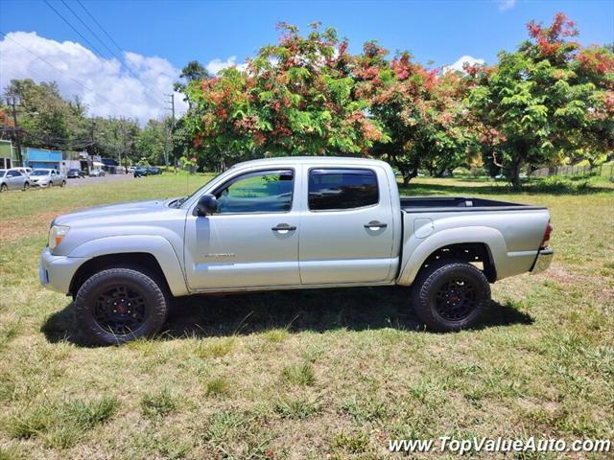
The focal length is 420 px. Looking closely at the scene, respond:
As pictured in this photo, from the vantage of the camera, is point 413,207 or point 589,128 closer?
point 413,207

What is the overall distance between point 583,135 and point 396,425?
22270 millimetres

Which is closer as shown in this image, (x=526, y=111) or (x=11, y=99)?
(x=526, y=111)

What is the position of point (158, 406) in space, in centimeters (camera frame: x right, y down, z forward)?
(-109, 130, 307)

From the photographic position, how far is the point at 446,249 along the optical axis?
4.53m

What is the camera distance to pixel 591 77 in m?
19.0

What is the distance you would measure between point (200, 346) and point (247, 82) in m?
10.1

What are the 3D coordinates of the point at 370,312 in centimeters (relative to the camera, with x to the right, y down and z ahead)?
(75, 98, 493)

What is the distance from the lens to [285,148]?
495 inches

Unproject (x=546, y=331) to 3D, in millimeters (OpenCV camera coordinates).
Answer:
(2531, 1070, 4406)

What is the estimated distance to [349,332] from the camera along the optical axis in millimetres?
4363

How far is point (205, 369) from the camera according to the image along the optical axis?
358cm

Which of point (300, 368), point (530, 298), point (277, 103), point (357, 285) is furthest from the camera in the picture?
point (277, 103)

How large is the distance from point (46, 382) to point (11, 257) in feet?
17.3

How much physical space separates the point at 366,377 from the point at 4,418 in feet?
8.68

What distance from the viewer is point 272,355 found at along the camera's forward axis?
388 centimetres

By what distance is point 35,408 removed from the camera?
2.97 metres

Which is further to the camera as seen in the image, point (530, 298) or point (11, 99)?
point (11, 99)

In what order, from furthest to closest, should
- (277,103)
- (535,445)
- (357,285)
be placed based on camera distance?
(277,103) → (357,285) → (535,445)

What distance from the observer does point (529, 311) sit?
5.00 m

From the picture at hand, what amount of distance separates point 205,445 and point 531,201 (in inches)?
669

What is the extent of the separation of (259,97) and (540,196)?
44.9 feet

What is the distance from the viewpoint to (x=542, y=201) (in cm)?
1644
